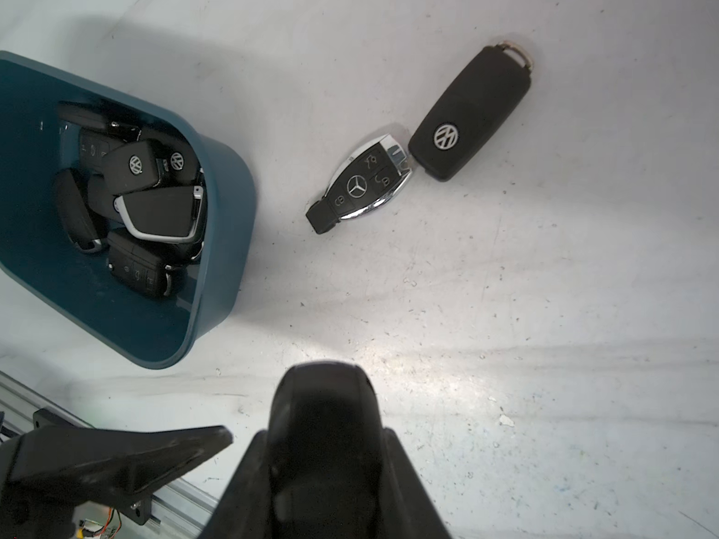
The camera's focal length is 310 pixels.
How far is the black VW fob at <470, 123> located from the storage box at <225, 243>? ~15.7 cm
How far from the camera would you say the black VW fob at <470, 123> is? ~17.5 cm
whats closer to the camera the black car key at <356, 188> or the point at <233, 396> the black car key at <356, 188>
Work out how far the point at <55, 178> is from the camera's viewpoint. ~26.6 cm
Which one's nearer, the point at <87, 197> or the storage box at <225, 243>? the storage box at <225, 243>
